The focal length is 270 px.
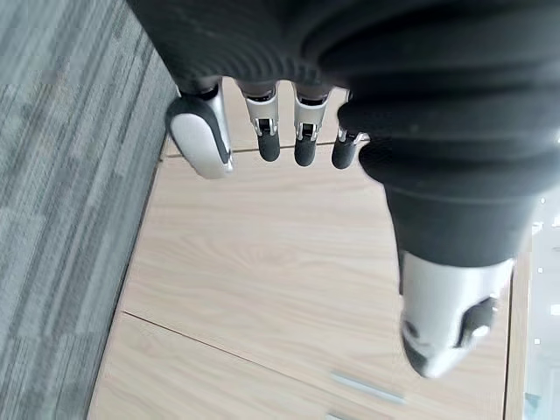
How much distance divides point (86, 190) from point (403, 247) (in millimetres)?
768

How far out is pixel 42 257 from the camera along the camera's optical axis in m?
0.581

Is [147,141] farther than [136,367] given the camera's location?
Yes

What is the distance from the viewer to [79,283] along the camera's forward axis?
2.130ft

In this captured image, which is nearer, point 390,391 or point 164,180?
point 390,391

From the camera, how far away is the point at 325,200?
490mm

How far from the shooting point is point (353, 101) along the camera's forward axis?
0.203 ft

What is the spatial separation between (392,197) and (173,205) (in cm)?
68.7

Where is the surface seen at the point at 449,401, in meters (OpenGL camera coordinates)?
(0.206, -0.221, -0.345)

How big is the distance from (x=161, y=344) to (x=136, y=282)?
17.3 centimetres

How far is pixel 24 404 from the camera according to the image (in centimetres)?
56.6

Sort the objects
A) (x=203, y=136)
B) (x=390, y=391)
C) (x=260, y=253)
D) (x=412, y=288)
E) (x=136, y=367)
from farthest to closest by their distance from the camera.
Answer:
(x=136, y=367)
(x=260, y=253)
(x=390, y=391)
(x=203, y=136)
(x=412, y=288)

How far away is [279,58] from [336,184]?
1.426ft

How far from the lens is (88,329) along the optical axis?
0.675m

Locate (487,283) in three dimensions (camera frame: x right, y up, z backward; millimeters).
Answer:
(48, -13, -64)

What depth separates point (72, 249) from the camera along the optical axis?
0.630 m

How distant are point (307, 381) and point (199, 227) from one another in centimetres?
38.6

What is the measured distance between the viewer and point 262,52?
0.064m

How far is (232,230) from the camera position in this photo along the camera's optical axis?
57.6 cm

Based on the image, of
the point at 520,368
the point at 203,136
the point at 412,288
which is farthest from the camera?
the point at 520,368

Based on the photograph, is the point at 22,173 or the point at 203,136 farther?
the point at 22,173

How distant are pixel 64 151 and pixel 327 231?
0.598 metres

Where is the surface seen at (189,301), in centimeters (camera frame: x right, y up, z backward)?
(-20.7, -16.2, -58.7)
